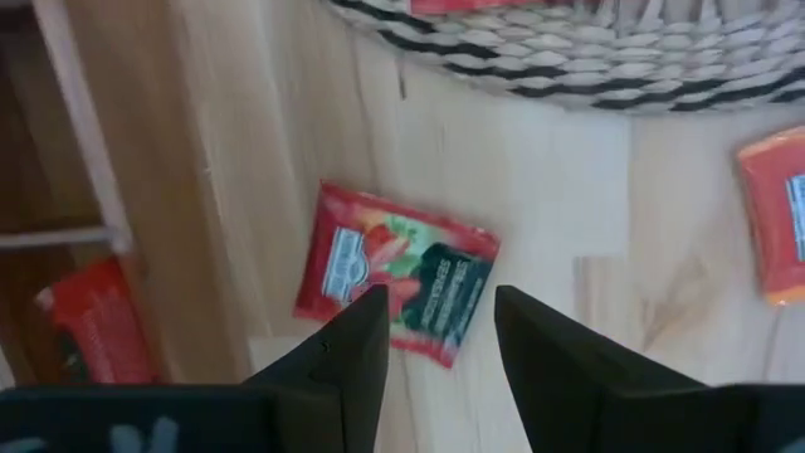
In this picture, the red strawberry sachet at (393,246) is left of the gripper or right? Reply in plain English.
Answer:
The lateral correction needed for the red strawberry sachet at (393,246) is to the left.
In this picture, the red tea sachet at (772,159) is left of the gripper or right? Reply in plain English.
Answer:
The lateral correction needed for the red tea sachet at (772,159) is to the right.
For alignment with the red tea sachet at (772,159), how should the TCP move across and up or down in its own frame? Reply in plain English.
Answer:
To center the red tea sachet at (772,159) on the tool axis, the gripper moves 4.5 in right and 1.2 in up.
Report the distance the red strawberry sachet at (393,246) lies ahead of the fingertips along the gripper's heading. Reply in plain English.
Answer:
Along the gripper's pointing direction, the red strawberry sachet at (393,246) lies ahead of the fingertips by 2.3 in.
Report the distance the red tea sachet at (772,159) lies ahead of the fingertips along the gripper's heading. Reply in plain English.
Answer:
The fingertips would draw even with the red tea sachet at (772,159) after a forward move of 1.7 in.
